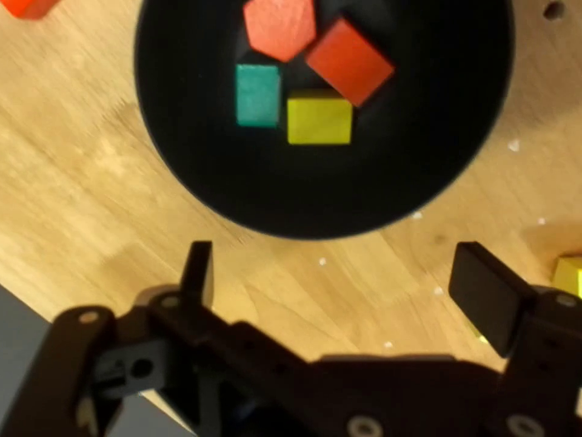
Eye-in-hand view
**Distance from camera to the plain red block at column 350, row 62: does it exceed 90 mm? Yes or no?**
Yes

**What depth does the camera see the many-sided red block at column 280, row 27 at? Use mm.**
227 mm

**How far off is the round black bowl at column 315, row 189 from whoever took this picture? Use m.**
0.279 m

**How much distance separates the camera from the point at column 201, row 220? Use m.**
0.330 m

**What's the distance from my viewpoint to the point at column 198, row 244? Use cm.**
14.8 cm

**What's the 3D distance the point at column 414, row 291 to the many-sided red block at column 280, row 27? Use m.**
0.224 m

